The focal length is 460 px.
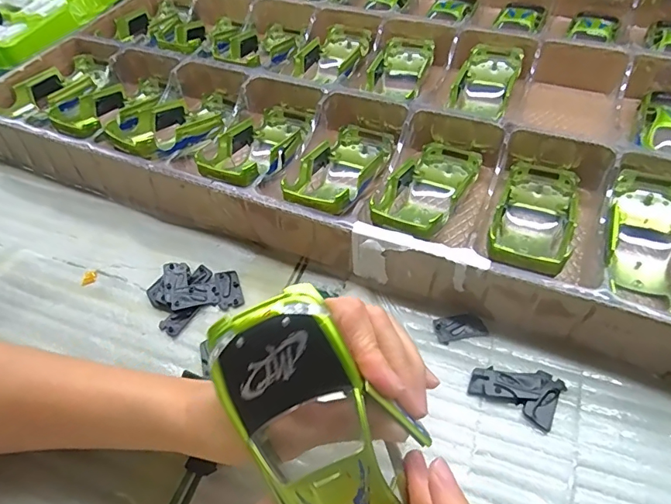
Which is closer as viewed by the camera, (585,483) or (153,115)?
(585,483)

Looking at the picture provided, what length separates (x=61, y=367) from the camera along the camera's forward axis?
9.97 inches

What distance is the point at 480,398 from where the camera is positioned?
0.285 metres

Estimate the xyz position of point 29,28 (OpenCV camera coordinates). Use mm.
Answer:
(-401, -293, 603)

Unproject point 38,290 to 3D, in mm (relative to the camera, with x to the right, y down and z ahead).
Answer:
(-229, 30, 354)

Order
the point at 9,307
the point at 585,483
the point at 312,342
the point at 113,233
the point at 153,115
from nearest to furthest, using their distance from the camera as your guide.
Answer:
the point at 312,342, the point at 585,483, the point at 9,307, the point at 113,233, the point at 153,115

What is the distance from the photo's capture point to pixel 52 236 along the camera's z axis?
391 mm

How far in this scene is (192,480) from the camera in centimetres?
26.5

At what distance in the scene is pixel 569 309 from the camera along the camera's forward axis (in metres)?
0.276

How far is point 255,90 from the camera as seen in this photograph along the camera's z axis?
448mm

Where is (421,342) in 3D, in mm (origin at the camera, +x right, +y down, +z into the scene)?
(58, 61, 309)

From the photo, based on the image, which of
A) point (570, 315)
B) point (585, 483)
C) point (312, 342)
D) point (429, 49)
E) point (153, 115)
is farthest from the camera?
point (429, 49)

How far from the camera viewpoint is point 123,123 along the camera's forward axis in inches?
16.77

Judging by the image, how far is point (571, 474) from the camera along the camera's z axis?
254 mm

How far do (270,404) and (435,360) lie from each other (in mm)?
160

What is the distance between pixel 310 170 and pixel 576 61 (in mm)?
293

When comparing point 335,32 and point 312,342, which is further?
point 335,32

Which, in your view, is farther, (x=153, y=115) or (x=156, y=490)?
(x=153, y=115)

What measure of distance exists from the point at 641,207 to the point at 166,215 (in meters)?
0.379

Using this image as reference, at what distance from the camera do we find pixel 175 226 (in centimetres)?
39.2

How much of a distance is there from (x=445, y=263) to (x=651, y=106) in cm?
28.1

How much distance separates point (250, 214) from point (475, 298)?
17.6cm
